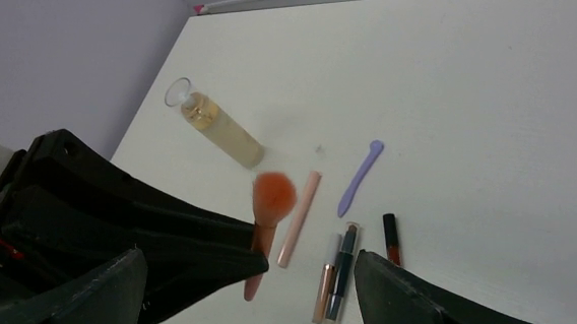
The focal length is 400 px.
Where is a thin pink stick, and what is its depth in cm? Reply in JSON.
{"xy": [296, 225], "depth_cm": 50.4}
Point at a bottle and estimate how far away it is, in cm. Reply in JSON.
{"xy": [196, 107], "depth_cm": 49.1}
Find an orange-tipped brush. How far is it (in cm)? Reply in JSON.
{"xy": [273, 195], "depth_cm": 18.1}
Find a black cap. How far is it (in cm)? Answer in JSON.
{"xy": [388, 218], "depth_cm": 43.2}
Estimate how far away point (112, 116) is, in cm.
86.5
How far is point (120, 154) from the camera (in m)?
0.819
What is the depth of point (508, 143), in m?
0.402
